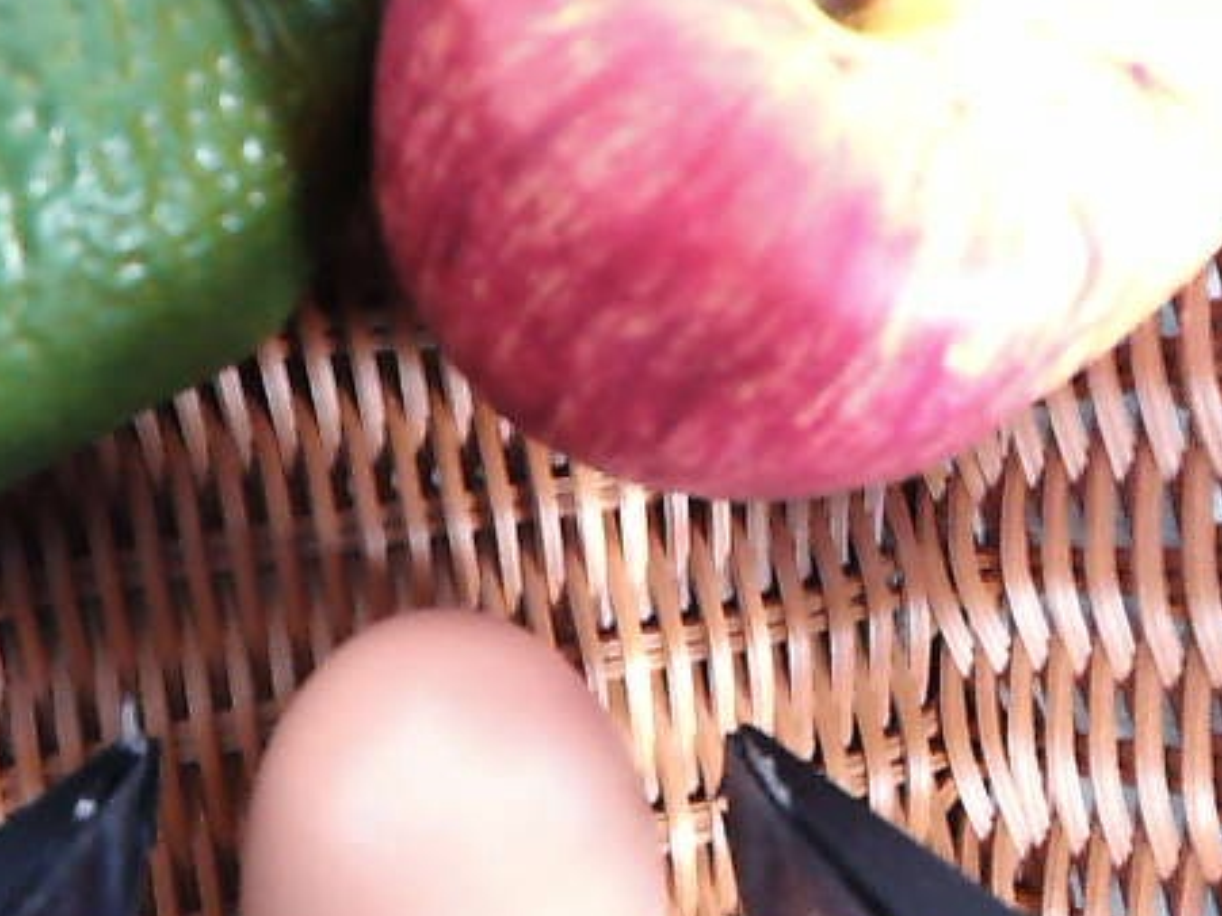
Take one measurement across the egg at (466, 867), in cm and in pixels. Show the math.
Actual span ≈ 4.1 cm
Endpoints: (245, 867), (662, 867)
Span in pixels = 662 − 245 = 417 px
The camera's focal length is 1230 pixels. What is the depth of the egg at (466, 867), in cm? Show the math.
Depth = focal length × actual span / span in pixels = 1230 × 4.1 / 417 = 12.1 cm
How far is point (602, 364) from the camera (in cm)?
9.1
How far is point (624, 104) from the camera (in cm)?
7.9
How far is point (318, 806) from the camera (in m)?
0.12
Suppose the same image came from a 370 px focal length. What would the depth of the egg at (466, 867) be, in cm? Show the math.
Depth = focal length × actual span / span in pixels = 370 × 4.1 / 417 = 3.6 cm
